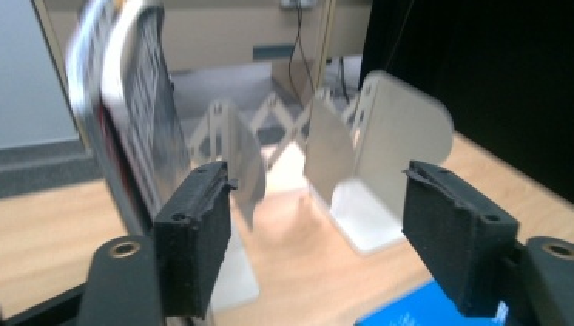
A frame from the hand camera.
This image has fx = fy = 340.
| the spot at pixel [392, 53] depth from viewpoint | 1530 mm |
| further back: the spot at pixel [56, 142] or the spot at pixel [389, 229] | the spot at pixel [56, 142] |
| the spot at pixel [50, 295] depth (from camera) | 331 mm |
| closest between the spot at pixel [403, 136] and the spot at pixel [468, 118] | the spot at pixel [403, 136] |
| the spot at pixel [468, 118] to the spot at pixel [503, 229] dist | 1596 mm |
